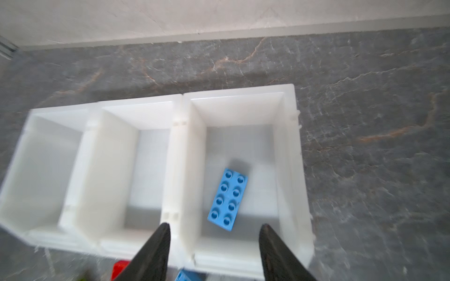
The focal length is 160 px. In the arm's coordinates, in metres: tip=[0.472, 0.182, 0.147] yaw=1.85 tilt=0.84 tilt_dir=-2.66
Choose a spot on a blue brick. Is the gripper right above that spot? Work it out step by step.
Blue brick: at (227, 199)
Going straight down, the gripper lands at: (232, 215)
Error right in the picture ≈ -0.005 m
Error up in the picture ≈ 0.017 m
Picture right, in the arm's axes = (cos(yaw), sin(yaw)) = (cos(1.85), sin(1.85)) = (-0.276, 0.961)
Picture up, in the arm's axes = (-sin(yaw), cos(yaw)) = (-0.961, -0.276)
Move = error right * picture right + error up * picture up = -0.005 * (-0.276, 0.961) + 0.017 * (-0.961, -0.276) = (-0.015, -0.009) m
New position = tip + move = (0.472, 0.182) + (-0.015, -0.009) = (0.457, 0.173) m
Distance to move = sqrt((-0.015)^2 + (-0.009)^2) = 0.017 m
Lined up (within 0.02 m)? 0.017 < 0.02, so yes
